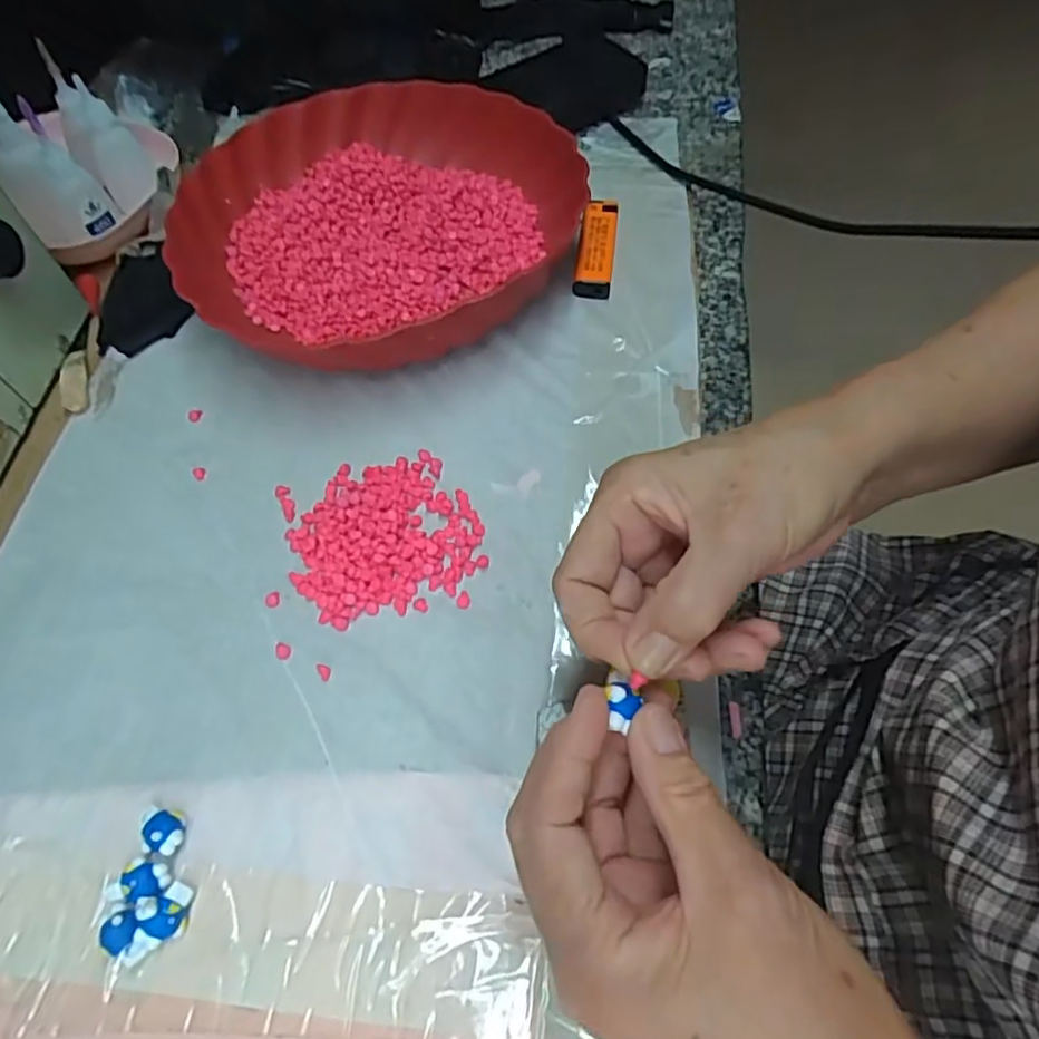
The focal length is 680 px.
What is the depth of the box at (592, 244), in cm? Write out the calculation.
Endpoints: (603, 201), (589, 299)
True span ~ 6.1 cm
Span in pixels = sqrt((603 - 589)**2 + (299 - 201)**2) = 99 px
Depth = focal length * true span / span in pixels = 680 * 6.1 / 99 = 41.9 cm
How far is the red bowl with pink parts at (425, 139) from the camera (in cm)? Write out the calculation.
Endpoints: (166, 224), (580, 224)
True span ~ 25.5 cm
Span in pixels = 580 - 166 = 414 px
Depth = focal length * true span / span in pixels = 680 * 25.5 / 414 = 41.9 cm
